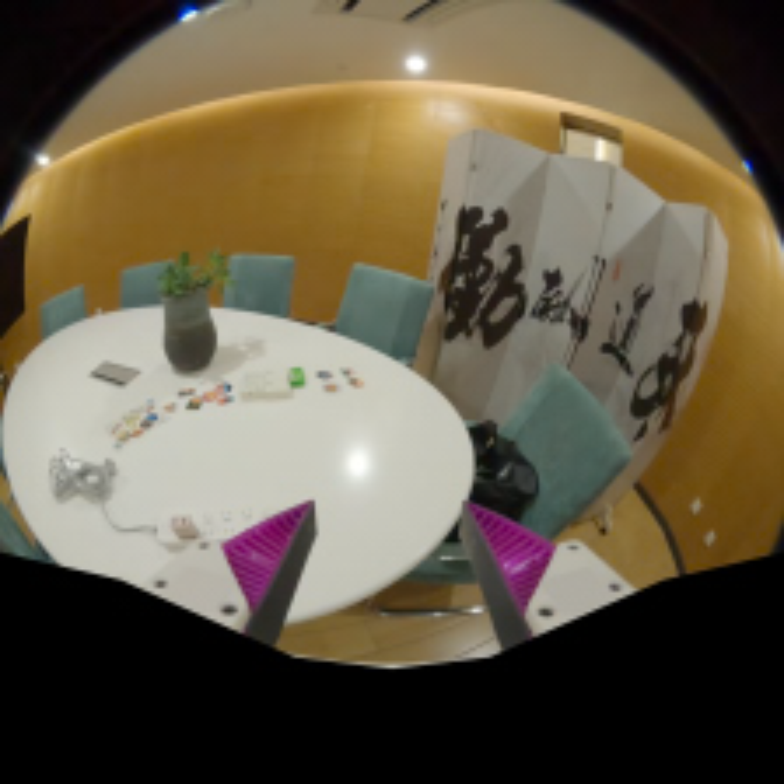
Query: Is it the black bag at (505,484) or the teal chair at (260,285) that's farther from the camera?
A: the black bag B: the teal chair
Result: B
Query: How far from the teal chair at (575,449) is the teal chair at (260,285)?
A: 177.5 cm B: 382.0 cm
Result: A
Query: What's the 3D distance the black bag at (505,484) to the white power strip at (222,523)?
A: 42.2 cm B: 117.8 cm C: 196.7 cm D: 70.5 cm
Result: D
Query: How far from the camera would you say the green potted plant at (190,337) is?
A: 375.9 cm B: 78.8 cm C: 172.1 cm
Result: B
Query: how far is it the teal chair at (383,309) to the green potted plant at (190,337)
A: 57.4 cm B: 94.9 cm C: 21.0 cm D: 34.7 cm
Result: B
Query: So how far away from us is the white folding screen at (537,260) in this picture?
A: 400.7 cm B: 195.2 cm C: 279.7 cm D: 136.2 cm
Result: D
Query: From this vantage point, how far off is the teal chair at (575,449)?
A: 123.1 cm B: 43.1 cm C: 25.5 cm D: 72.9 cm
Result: D
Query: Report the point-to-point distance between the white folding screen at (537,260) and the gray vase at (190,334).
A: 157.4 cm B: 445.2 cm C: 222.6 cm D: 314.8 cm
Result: A
